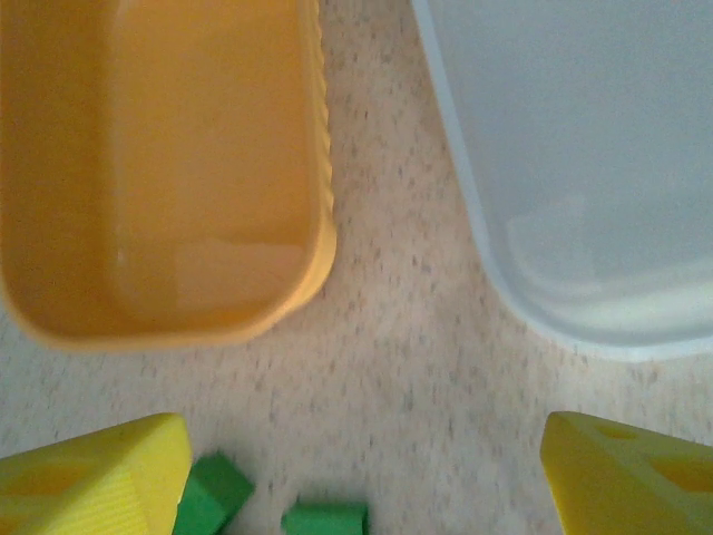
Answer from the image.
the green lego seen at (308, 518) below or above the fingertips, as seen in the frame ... below
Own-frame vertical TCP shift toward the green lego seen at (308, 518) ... down
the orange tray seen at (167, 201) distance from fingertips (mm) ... 211
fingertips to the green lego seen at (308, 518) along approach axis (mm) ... 67
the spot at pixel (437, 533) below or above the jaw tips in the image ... below
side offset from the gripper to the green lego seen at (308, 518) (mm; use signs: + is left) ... 26
